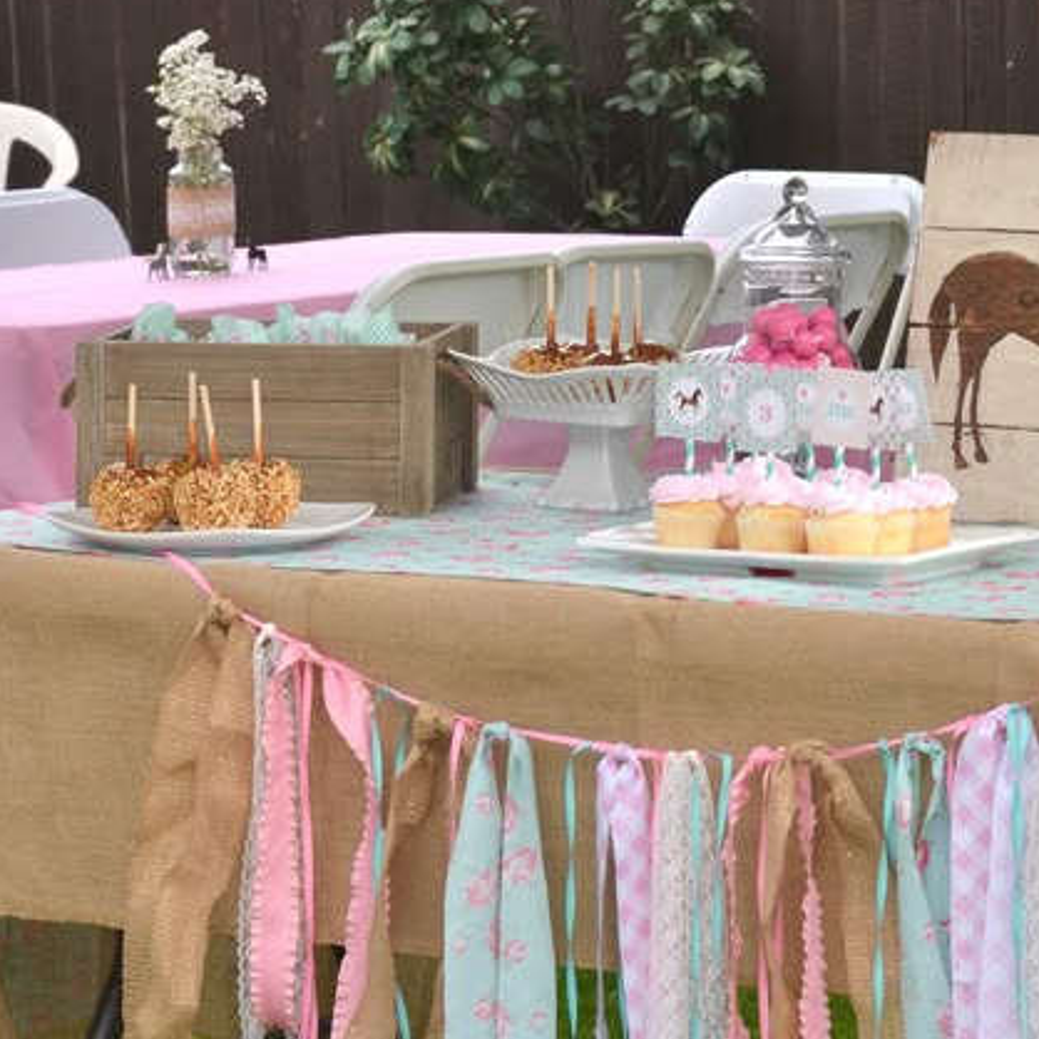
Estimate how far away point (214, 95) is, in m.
5.68
